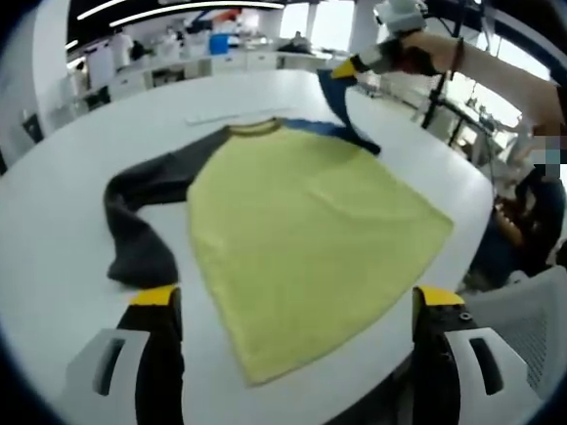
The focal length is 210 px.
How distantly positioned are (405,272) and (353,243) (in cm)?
7.7

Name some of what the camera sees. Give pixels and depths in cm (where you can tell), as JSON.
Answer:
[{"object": "white table", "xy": [63, 227]}, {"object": "garment", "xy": [307, 236], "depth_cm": 24.3}, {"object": "blue sleeve", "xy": [338, 109], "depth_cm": 33.1}]

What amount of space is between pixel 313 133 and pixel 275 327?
37.7 centimetres

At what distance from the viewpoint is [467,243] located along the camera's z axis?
0.805ft

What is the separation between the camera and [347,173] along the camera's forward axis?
13.15 inches

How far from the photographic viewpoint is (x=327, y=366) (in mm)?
147

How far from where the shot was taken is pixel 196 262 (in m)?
0.211

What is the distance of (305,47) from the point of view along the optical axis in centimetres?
210.1

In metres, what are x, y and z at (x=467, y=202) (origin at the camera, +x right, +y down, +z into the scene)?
(0.400, -0.016, 0.321)

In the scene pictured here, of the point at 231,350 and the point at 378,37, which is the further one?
the point at 378,37

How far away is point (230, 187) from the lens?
0.950ft

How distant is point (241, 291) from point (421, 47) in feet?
1.279

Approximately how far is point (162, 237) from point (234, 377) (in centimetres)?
17.8

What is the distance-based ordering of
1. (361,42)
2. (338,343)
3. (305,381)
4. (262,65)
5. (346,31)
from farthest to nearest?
(346,31) > (361,42) > (262,65) > (338,343) > (305,381)

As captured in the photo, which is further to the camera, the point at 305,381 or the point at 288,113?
the point at 288,113

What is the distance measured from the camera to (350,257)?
0.228 meters

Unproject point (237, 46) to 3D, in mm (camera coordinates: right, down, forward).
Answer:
(-1275, -4243, 4005)

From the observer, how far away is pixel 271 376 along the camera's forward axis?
139 mm
